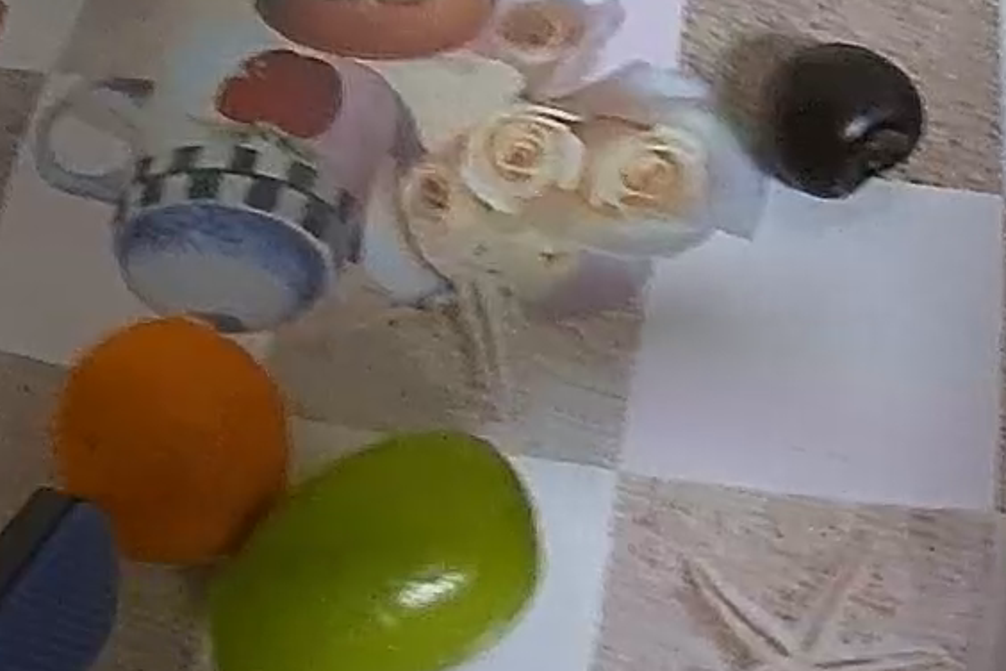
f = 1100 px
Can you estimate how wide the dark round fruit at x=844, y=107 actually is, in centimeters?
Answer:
The width of the dark round fruit at x=844, y=107 is 2.8 cm.
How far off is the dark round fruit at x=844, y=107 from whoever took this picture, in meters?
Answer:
Along the camera's viewing axis, the dark round fruit at x=844, y=107 is 0.185 m out.
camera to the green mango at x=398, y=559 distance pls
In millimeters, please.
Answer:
Looking through the camera, the green mango at x=398, y=559 is about 146 mm away.
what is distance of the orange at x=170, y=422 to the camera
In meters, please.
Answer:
The camera sees the orange at x=170, y=422 at a depth of 0.155 m.
